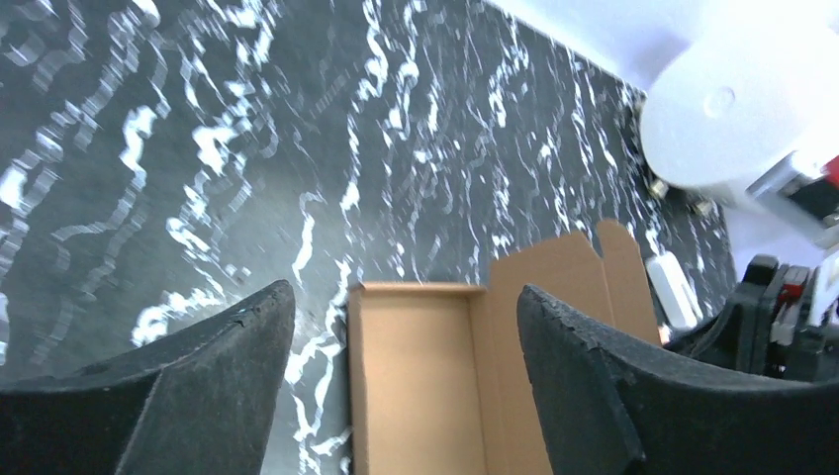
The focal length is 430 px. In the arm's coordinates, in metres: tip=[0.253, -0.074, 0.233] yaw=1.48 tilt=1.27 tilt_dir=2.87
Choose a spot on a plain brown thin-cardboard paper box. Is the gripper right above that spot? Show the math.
Plain brown thin-cardboard paper box: pixel (444, 408)
Where the gripper would land: (262, 347)
Offset right in the image ≈ 0.167 m
Offset up in the image ≈ -0.046 m
Image right, in the arm's axes = (cos(yaw), sin(yaw)) = (cos(1.48), sin(1.48)) = (0.091, 0.996)
Image up, in the arm's axes = (-sin(yaw), cos(yaw)) = (-0.996, 0.091)
Move = offset right * image right + offset up * image up = 0.167 * (0.091, 0.996) + (-0.046) * (-0.996, 0.091) = (0.061, 0.162) m
New position = tip + move = (0.253, -0.074) + (0.061, 0.162) = (0.314, 0.088) m
Distance to move = sqrt(0.061^2 + 0.162^2) = 0.173 m
Lined up (within 0.02 m)? 0.173 >= 0.02, so no
